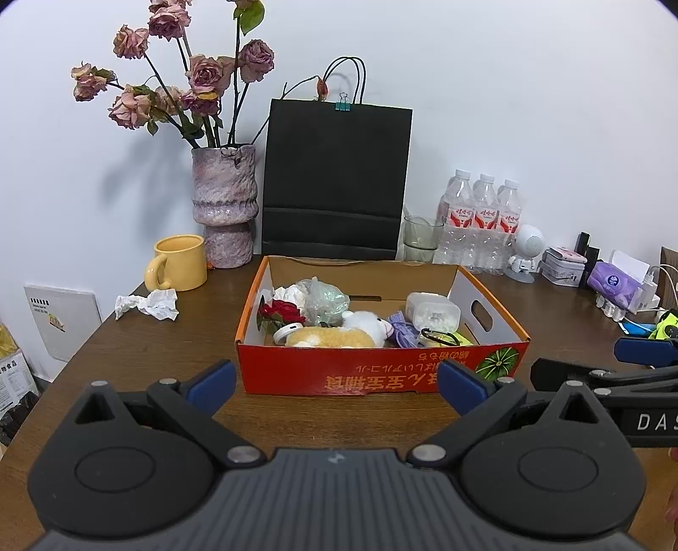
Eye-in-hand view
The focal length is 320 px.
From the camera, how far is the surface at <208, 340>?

15.7in

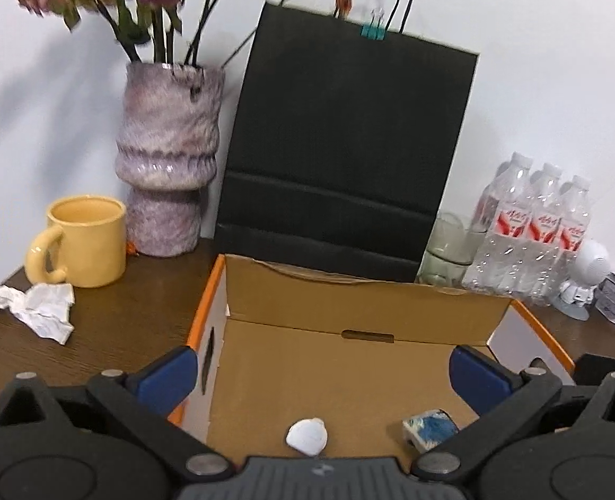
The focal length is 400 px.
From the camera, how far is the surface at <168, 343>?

13.6in

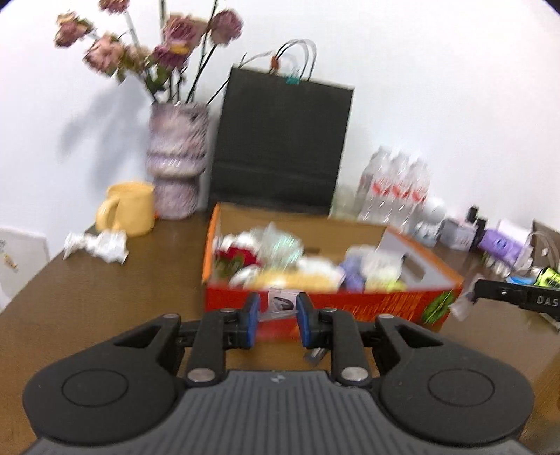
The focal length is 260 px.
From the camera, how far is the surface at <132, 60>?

13.7in

